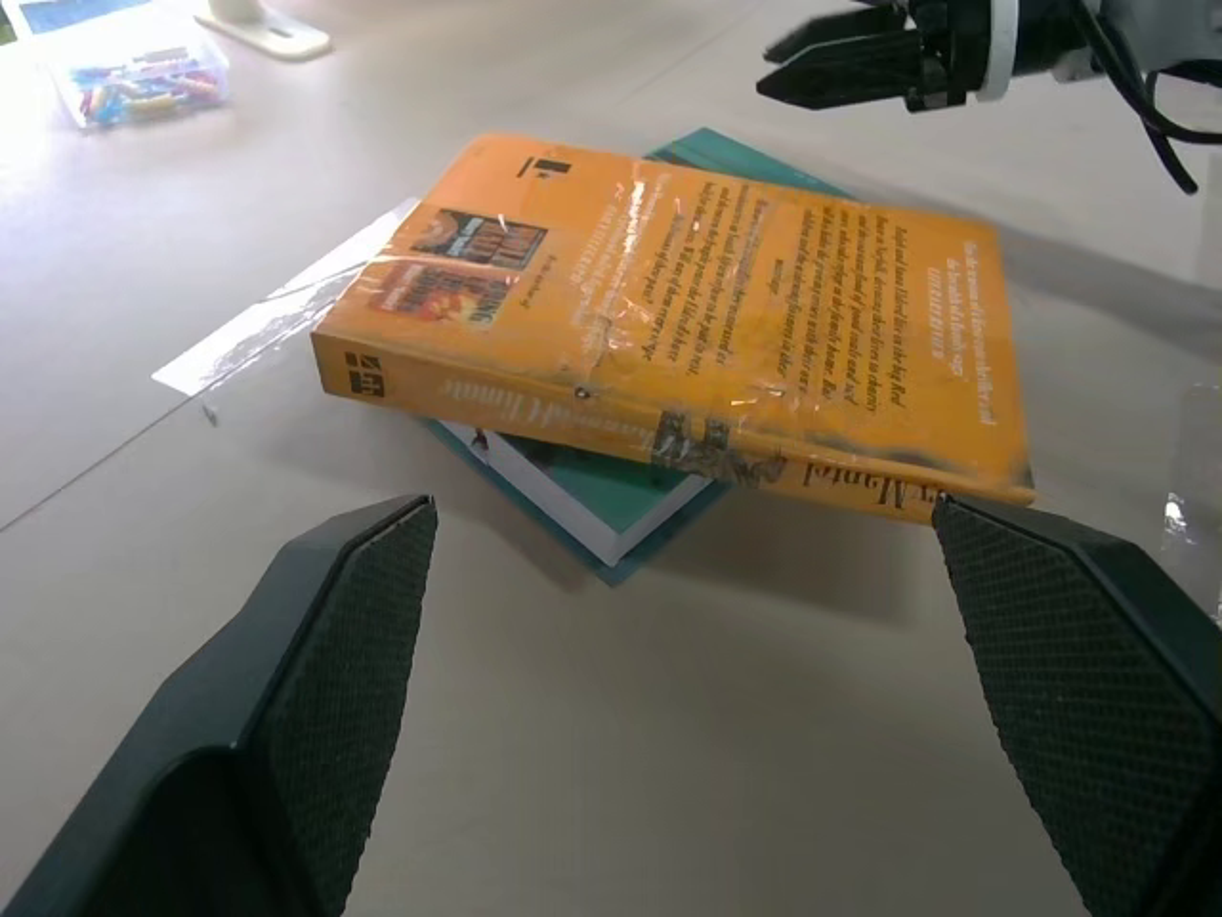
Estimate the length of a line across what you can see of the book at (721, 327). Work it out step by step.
Actual size: about 23.1 cm
Opposite edges: (375, 258), (1019, 387)
Size in pixels = sqrt((1019 - 375)^2 + (387 - 258)^2) = 657 px
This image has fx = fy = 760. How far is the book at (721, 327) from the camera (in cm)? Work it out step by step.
Depth = focal length * actual size / size in pixels = 760 * 23.1 / 657 = 26.7 cm
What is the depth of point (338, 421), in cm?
28.0
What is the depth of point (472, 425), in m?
0.26
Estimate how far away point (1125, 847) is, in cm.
6.5
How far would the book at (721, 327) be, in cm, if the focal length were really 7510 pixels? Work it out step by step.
Depth = focal length * actual size / size in pixels = 7510 * 23.1 / 657 = 264.1 cm
